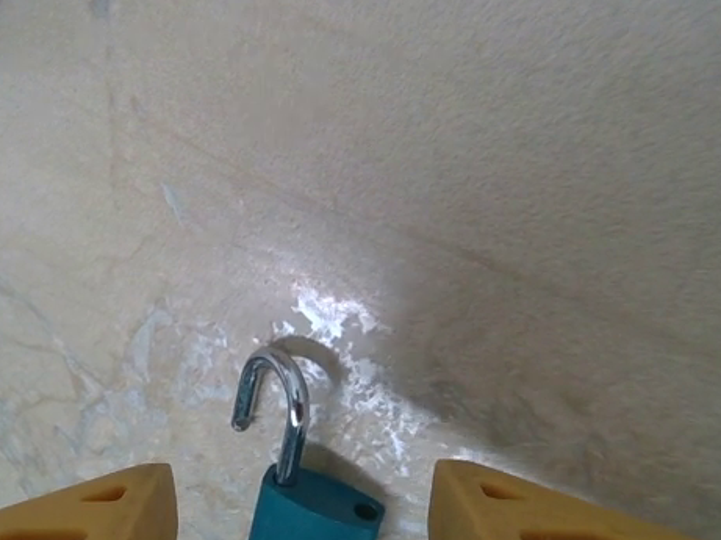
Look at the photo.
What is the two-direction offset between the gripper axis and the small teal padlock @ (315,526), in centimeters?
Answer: Right by 0.1 cm, then down by 2.2 cm.
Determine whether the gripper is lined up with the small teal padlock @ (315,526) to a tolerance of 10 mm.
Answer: No.
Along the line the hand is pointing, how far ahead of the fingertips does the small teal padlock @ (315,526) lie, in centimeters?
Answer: 1.5 cm.
